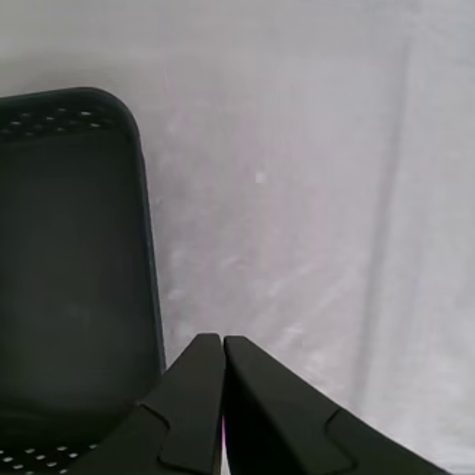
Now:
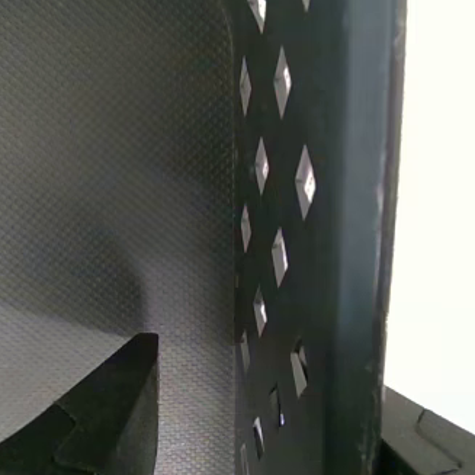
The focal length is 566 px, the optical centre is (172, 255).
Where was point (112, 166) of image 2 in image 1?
[109, 201]
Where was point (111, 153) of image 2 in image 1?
[108, 197]
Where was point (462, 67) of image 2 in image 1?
[223, 157]
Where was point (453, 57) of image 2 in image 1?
[219, 154]
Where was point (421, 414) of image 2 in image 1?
on the gripper
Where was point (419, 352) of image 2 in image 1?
[228, 261]
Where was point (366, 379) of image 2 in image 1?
on the gripper
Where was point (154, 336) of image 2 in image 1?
on the gripper
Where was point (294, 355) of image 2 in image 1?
on the gripper
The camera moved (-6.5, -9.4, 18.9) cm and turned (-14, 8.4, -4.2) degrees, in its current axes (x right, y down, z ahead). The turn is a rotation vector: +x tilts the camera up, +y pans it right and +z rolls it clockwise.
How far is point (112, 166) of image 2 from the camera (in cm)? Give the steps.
In image 1: (109, 201)
Lens distortion: small
Corrected for the turn = (109, 201) rotated by (14, -8.4, 4.2) degrees = (26, 43)
Disparity in y = 43 - 166 = -123 px
Pixels from centre = 43 - 255 = -212 px
Depth = (focal length * move down - pixels from centre * move ahead) / disparity = (566 * (-9.4) - (-212) * 18.9) / (-123) = (-5320.4 - (-4006.8)) / (-123) = -1313.6 / (-123) = 10.7 cm
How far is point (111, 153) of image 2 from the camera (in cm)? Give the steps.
In image 1: (108, 197)
Lens distortion: small
Corrected for the turn = (108, 197) rotated by (14, -8.4, 4.2) degrees = (25, 38)
Disparity in y = 38 - 153 = -115 px
Pixels from centre = 38 - 255 = -217 px
Depth = (focal length * move down - pixels from centre * move ahead) / disparity = (566 * (-9.4) - (-217) * 18.9) / (-115) = (-5320.4 - (-4101.3)) / (-115) = -1219.1 / (-115) = 10.6 cm
